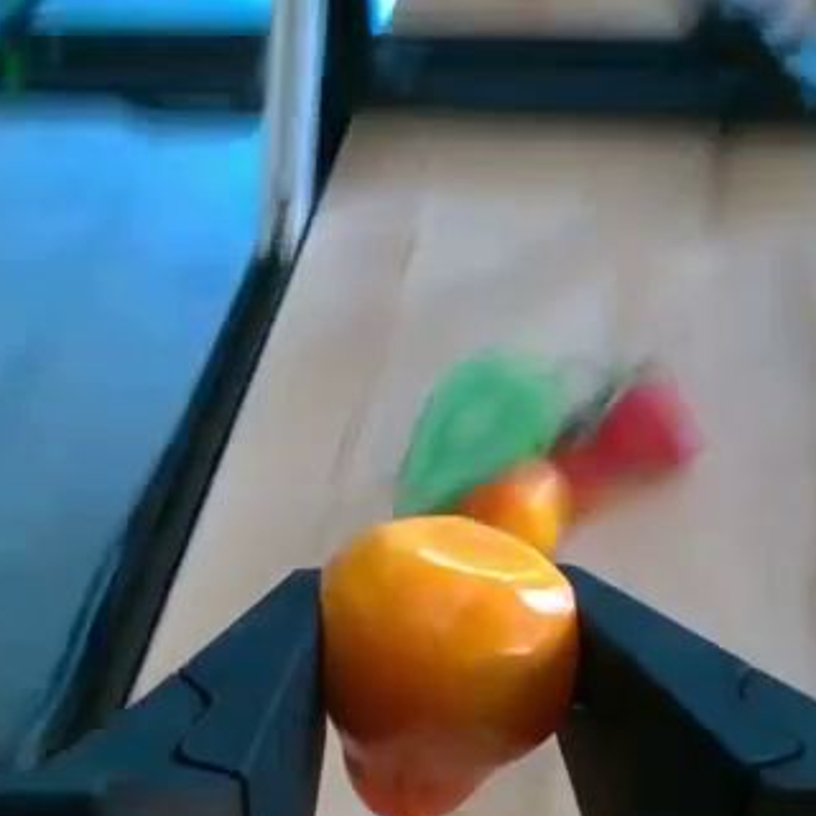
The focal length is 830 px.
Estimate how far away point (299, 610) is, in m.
0.088
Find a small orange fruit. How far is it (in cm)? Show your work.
Pixel: (450, 610)
Opposite edges: (349, 541), (516, 757)
Size in the image = sqrt((516 - 349)^2 + (757 - 541)^2) = 273 px
Real size ≈ 3.0 cm
Depth = focal length * real size / size in the image = 830 * 3.0 / 273 = 9.1 cm
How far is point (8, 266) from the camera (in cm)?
164.4
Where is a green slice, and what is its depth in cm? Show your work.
Pixel: (490, 416)
Opposite edges: (400, 467), (557, 377)
Size in the image = sqrt((557 - 400)^2 + (467 - 377)^2) = 181 px
Real size ≈ 6.4 cm
Depth = focal length * real size / size in the image = 830 * 6.4 / 181 = 29.3 cm
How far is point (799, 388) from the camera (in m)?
0.312
